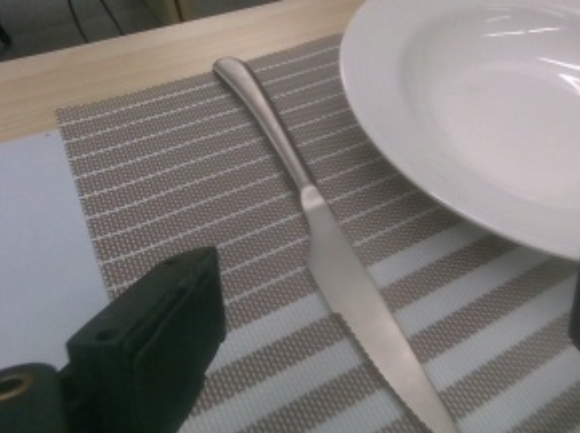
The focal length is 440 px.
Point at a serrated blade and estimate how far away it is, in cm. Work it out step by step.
Position in the image: (352, 271)
Edges: (315, 281), (357, 257)
Size in the image = √((357 - 315)² + (281 - 257)²) = 48 px
True size ≈ 2.0 cm
Distance = focal length · true size / size in the image = 440 · 2.0 / 48 = 18.3 cm
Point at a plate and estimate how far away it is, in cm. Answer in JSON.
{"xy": [572, 111], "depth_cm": 23.7}
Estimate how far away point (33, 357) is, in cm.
15.0
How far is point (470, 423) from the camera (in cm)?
14.9
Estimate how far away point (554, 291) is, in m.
0.179
